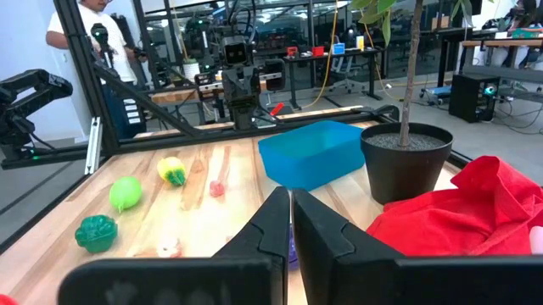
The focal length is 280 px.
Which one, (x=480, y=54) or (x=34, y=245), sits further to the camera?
(x=480, y=54)

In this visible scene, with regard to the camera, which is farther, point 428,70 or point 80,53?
point 428,70

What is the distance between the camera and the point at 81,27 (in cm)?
63.0

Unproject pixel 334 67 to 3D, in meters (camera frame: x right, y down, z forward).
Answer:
(1.111, -1.436, 4.723)

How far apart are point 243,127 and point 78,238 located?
0.469 meters

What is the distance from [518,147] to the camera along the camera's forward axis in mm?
2384

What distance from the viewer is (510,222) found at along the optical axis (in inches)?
10.56

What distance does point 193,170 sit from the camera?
0.583 metres

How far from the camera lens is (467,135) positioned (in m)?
2.756

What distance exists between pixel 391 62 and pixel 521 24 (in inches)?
88.30

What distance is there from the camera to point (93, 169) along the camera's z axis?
63.7cm

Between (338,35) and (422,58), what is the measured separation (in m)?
1.830

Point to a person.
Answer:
[87, 24]

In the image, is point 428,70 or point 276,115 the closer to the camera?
point 276,115

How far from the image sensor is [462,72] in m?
3.241

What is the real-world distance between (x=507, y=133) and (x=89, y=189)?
11.384 feet

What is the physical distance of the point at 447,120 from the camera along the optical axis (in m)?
3.214

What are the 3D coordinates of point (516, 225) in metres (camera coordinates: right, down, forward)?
(0.233, 0.071, 0.257)
